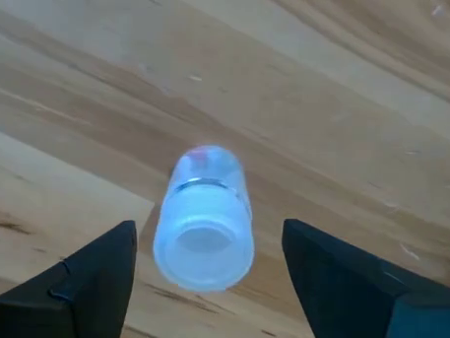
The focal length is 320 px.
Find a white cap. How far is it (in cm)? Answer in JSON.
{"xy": [203, 237], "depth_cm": 9.8}
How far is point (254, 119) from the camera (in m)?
0.148
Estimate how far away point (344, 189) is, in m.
0.159
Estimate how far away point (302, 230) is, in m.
0.095
